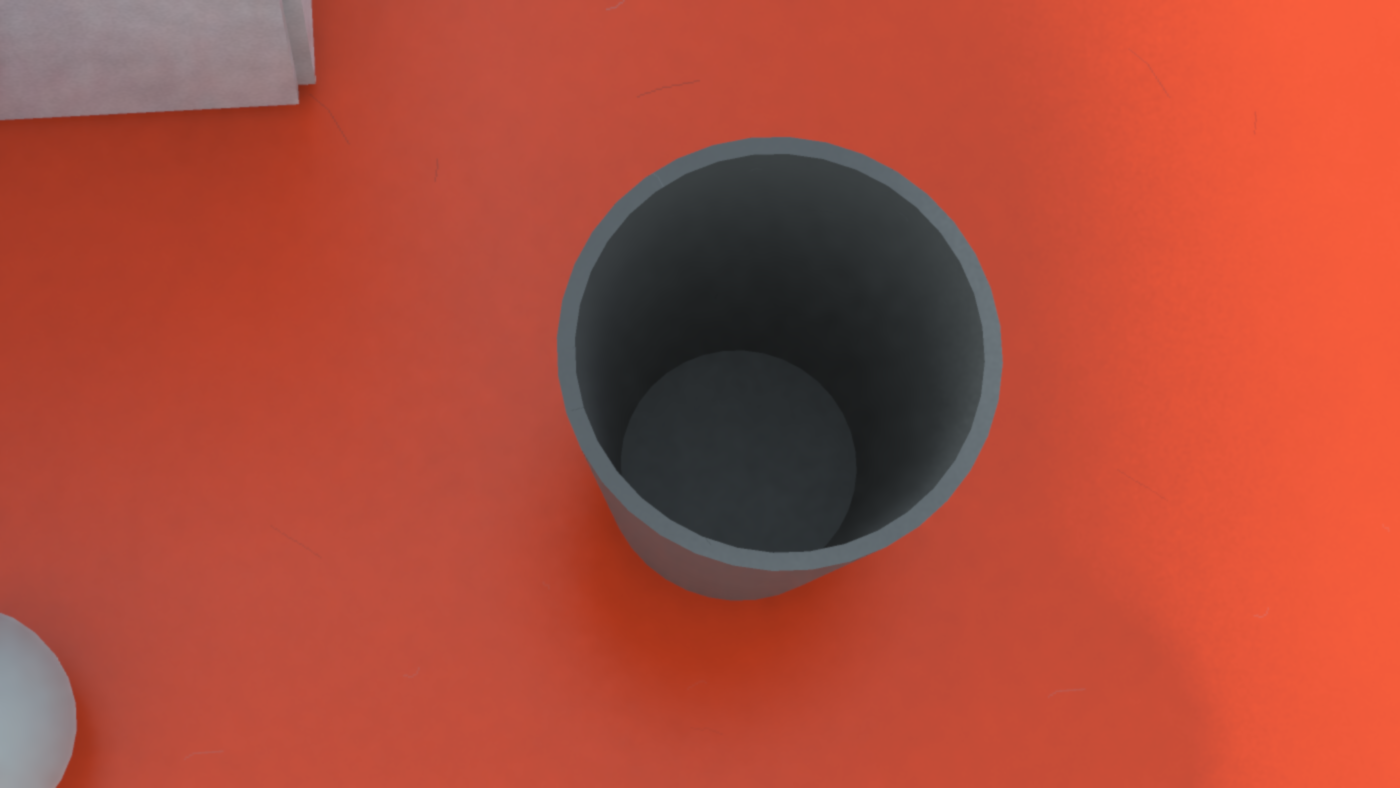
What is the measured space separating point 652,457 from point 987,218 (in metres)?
0.08

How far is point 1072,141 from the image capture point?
633 mm

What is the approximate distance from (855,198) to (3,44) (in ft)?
0.53

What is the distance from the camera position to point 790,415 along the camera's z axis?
24.09 inches

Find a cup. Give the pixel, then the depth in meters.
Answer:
[776,363], 0.614 meters

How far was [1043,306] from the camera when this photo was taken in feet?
2.05

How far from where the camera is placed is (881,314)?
0.57m

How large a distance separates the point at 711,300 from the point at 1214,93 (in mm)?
122

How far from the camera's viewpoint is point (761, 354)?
24.18 inches

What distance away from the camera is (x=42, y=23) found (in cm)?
56.8

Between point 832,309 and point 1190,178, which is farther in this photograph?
point 1190,178

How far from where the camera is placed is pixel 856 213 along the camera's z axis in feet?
1.78

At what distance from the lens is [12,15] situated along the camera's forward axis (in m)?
0.56

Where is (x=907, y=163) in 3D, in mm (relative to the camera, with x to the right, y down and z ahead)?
(41, -46, 629)

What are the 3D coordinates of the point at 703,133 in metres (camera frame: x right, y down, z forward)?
(0.001, -0.052, 0.628)

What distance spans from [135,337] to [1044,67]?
18.9 centimetres

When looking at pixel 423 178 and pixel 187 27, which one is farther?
pixel 423 178
